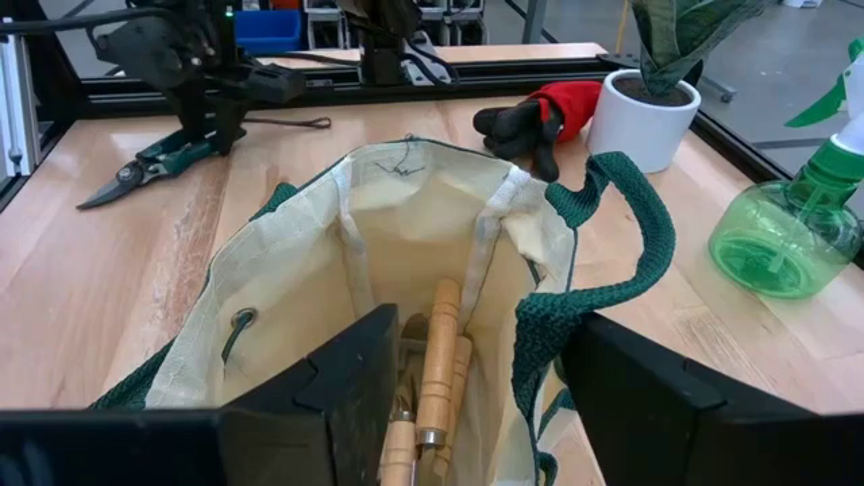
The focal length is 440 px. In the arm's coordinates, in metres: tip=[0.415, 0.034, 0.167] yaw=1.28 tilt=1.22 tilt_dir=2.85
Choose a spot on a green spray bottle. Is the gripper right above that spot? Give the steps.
Green spray bottle: pixel (785, 242)
Spot straight below the gripper: below the picture
Offset right in the picture ~ 0.249 m
Offset up in the picture ~ 0.177 m
Picture right, in the arm's axes = (cos(yaw), sin(yaw)) = (cos(1.28), sin(1.28)) = (0.287, 0.958)
Picture up, in the arm's axes = (-sin(yaw), cos(yaw)) = (-0.958, 0.287)
Move = offset right * picture right + offset up * picture up = 0.249 * (0.287, 0.958) + 0.177 * (-0.958, 0.287) = (-0.098, 0.289) m
Target = tip + move = (0.415, 0.034) + (-0.098, 0.289) = (0.317, 0.323) m
Distance to move = sqrt((-0.098)**2 + 0.289**2) = 0.305 m
Lined up (within 0.02 m)? 0.305 >= 0.02, so no
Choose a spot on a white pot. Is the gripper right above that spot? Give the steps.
White pot: pixel (637, 128)
Spot straight below the gripper: below the picture
Offset right in the picture ~ 0.190 m
Offset up in the picture ~ 0.335 m
Picture right, in the arm's axes = (cos(yaw), sin(yaw)) = (cos(1.28), sin(1.28)) = (0.287, 0.958)
Picture up, in the arm's axes = (-sin(yaw), cos(yaw)) = (-0.958, 0.287)
Move = offset right * picture right + offset up * picture up = 0.190 * (0.287, 0.958) + 0.335 * (-0.958, 0.287) = (-0.266, 0.278) m
Target = tip + move = (0.415, 0.034) + (-0.266, 0.278) = (0.149, 0.312) m
Distance to move = sqrt((-0.266)**2 + 0.278**2) = 0.385 m
Lined up (within 0.02 m)? 0.385 >= 0.02, so no
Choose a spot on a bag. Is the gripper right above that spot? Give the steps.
Bag: pixel (424, 211)
Spot straight below the gripper: below the picture
Offset right in the picture ~ -0.016 m
Offset up in the picture ~ 0.094 m
Picture right, in the arm's axes = (cos(yaw), sin(yaw)) = (cos(1.28), sin(1.28)) = (0.287, 0.958)
Picture up, in the arm's axes = (-sin(yaw), cos(yaw)) = (-0.958, 0.287)
Move = offset right * picture right + offset up * picture up = -0.016 * (0.287, 0.958) + 0.094 * (-0.958, 0.287) = (-0.095, 0.012) m
Target = tip + move = (0.415, 0.034) + (-0.095, 0.012) = (0.320, 0.046) m
Distance to move = sqrt((-0.095)**2 + 0.012**2) = 0.096 m
Lined up (within 0.02 m)? 0.096 >= 0.02, so no
